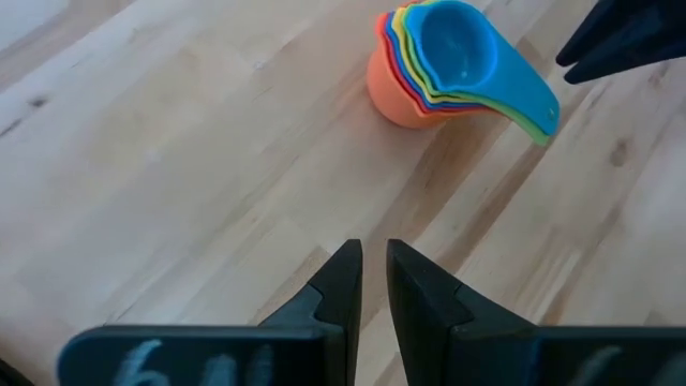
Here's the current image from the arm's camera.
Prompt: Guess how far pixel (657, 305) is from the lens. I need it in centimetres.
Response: ~33.7 cm

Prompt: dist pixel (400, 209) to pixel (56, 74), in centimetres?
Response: ~25.4 cm

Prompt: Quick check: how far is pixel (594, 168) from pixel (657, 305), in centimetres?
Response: ~14.8 cm

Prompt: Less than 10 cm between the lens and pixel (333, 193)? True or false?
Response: False

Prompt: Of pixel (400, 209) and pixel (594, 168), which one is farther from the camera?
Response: Pixel (594, 168)

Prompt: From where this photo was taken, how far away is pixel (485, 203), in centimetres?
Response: ~29.9 cm

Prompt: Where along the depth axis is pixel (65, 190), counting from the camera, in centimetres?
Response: ~21.8 cm

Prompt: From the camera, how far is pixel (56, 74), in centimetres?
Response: ~22.3 cm

